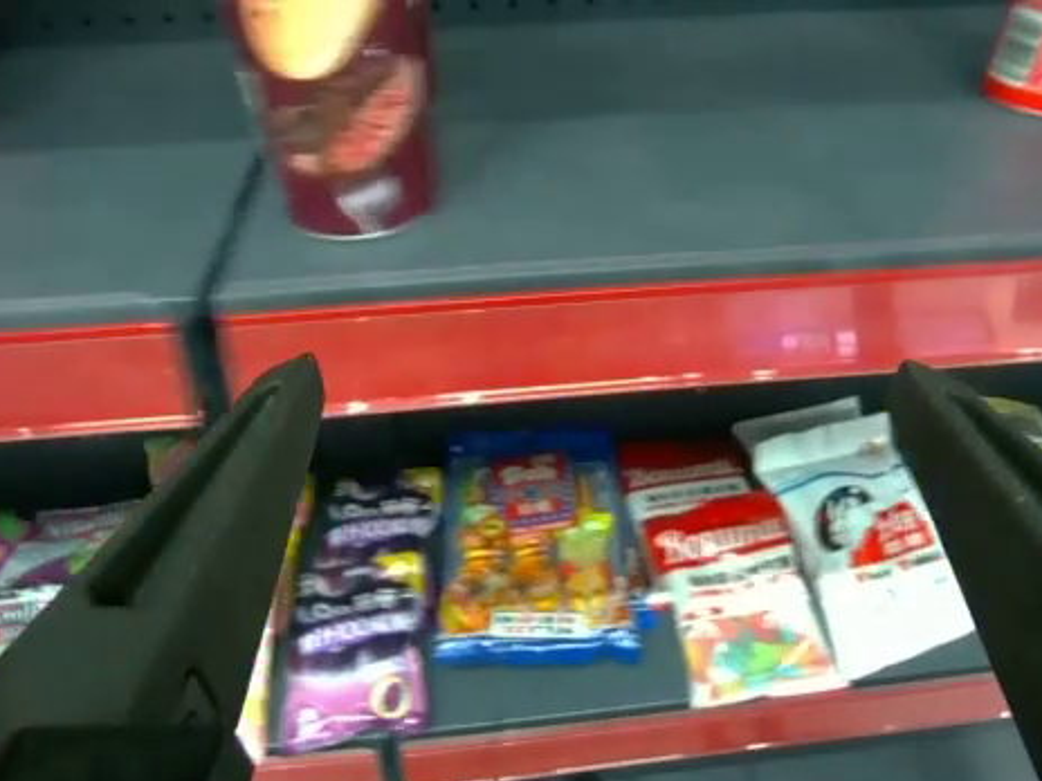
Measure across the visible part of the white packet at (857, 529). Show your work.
Real size ≈ 21.2 cm
Edge pixels: (815, 429), (911, 657)
Apparent size = sqrt((911 - 815)^2 + (657 - 429)^2) = 247 px
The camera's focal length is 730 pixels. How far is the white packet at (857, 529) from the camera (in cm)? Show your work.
Depth = focal length * real size / apparent size = 730 * 21.2 / 247 = 62.7 cm
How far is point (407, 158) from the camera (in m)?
0.282
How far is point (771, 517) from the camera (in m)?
0.648
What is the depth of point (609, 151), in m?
0.347
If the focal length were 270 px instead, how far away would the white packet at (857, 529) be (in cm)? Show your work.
Depth = focal length * real size / apparent size = 270 * 21.2 / 247 = 23.2 cm
